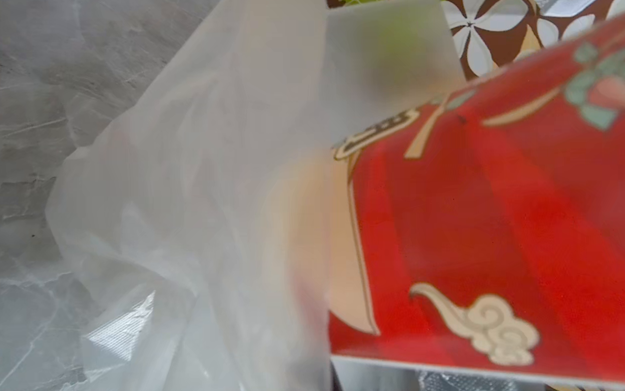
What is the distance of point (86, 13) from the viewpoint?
35.1 cm

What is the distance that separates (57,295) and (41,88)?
0.576 feet

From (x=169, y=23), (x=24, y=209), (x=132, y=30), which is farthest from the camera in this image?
(x=169, y=23)

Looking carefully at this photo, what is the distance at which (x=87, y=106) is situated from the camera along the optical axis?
0.323m

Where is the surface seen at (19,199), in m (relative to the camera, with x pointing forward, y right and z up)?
(0.271, -0.236, -0.003)

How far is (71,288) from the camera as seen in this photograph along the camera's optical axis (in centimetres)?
27.2

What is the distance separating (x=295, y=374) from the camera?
0.076 m

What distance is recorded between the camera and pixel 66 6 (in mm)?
341

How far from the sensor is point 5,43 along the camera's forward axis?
0.982 ft

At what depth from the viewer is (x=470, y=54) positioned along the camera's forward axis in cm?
53.4

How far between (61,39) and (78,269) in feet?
0.706

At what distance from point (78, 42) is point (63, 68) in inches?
1.37

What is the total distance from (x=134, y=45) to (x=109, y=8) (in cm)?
4.5

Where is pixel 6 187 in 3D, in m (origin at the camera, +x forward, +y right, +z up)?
(0.269, -0.245, 0.006)

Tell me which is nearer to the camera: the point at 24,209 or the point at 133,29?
the point at 24,209

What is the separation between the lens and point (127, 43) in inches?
14.48

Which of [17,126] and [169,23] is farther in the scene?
[169,23]

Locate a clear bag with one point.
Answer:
(199, 204)
